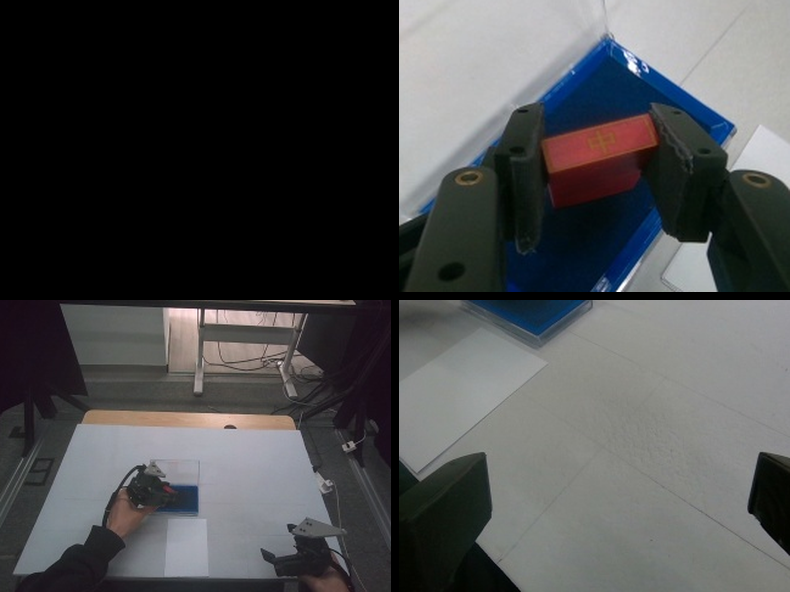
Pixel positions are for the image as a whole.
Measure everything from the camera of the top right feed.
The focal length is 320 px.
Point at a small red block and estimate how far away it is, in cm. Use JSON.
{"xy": [596, 155], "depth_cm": 9.7}
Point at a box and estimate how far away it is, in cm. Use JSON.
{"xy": [593, 254], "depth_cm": 13.4}
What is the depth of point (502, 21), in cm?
19.5
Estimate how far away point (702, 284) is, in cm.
14.6
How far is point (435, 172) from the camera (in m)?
0.158
